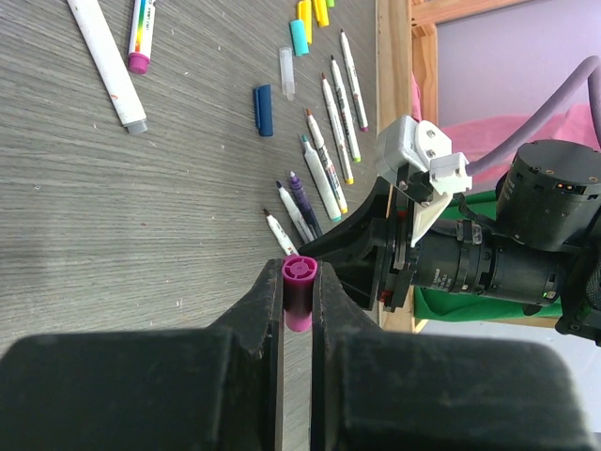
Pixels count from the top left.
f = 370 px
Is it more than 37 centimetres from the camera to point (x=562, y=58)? yep
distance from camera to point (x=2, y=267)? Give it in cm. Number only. 15.1
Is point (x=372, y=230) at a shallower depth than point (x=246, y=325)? nope
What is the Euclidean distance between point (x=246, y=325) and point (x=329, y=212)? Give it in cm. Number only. 33.6
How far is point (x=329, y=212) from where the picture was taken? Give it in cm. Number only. 41.3
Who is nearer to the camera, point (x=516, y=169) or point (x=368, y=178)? point (x=516, y=169)
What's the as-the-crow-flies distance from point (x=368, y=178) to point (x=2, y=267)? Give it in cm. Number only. 45.5
